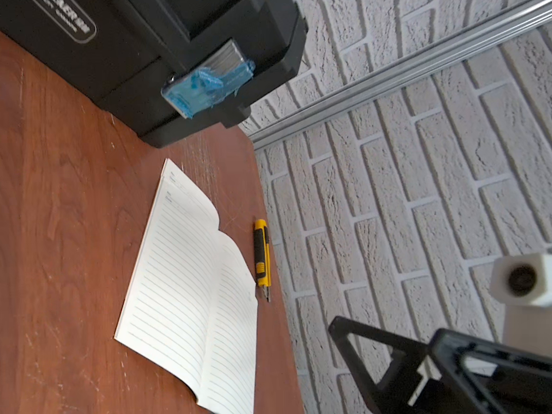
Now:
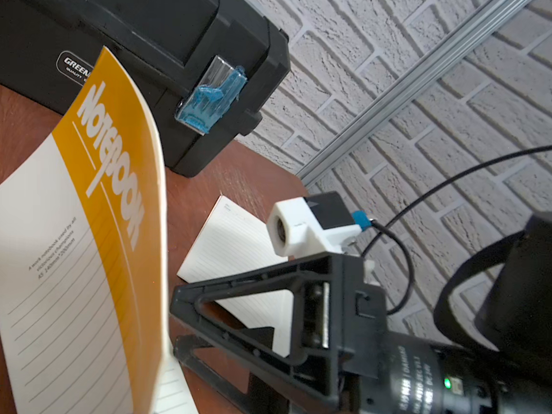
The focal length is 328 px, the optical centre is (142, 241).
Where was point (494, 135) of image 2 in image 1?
[422, 163]
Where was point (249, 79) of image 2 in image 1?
[255, 77]
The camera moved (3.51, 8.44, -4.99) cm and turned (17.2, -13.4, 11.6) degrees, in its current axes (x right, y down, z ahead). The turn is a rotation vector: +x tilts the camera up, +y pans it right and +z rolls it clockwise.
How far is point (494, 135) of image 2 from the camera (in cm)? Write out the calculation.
Same point in image 1: (422, 163)
Lens distortion: small, but non-square pixels can throw off triangulation
Estimated depth ~ 56.1 cm
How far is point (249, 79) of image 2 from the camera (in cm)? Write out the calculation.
Same point in image 1: (255, 77)
Lens distortion: small, but non-square pixels can throw off triangulation
Estimated depth ~ 33.9 cm
